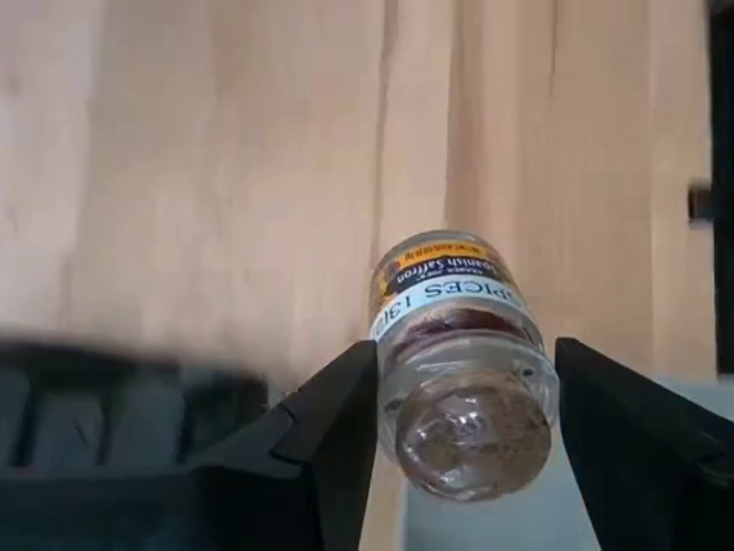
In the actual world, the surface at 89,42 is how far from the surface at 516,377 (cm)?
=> Roughly 37.4 cm
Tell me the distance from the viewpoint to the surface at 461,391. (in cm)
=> Roughly 8.8 cm
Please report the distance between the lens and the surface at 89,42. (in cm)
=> Roughly 34.6 cm
